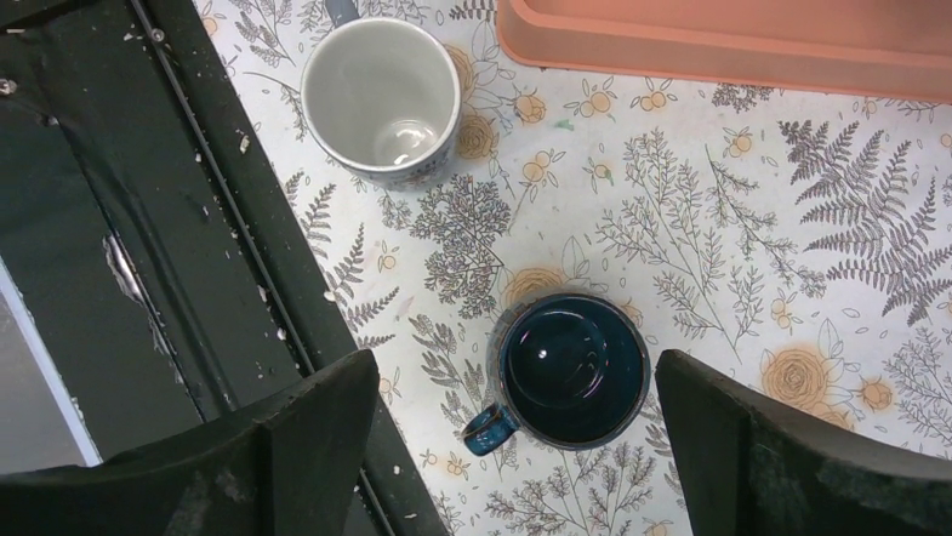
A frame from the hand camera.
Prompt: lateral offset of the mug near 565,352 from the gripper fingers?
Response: 1.1 in right

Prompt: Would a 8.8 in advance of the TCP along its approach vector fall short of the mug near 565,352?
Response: No

